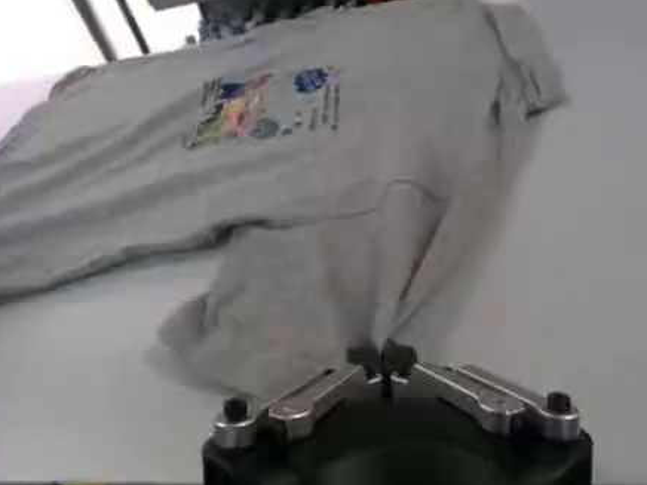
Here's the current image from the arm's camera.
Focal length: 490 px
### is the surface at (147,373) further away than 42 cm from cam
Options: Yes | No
No

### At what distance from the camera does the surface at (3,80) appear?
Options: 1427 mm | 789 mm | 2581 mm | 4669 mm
2581 mm

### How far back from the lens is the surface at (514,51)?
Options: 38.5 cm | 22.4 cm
38.5 cm

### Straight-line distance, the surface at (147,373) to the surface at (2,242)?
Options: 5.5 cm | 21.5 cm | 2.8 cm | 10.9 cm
21.5 cm

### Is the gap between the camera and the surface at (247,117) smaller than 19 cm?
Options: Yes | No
No

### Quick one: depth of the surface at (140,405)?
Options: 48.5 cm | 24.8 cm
24.8 cm

